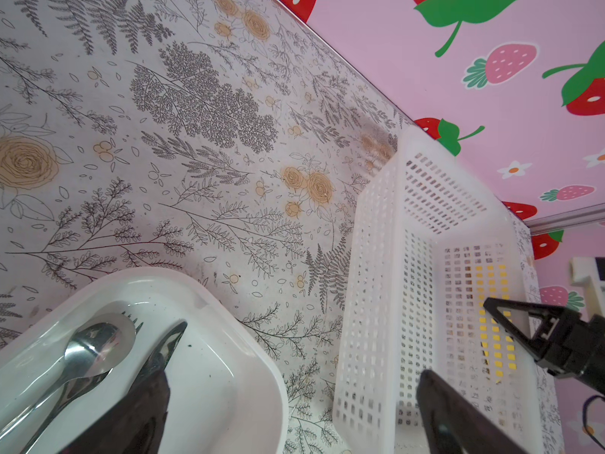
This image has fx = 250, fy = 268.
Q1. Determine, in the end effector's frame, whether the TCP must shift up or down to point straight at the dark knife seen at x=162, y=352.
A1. You'd move down.

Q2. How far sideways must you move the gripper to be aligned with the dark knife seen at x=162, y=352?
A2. Close to 0.106 m left.

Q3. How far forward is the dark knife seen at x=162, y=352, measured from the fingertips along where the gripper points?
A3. Approx. 0.087 m.

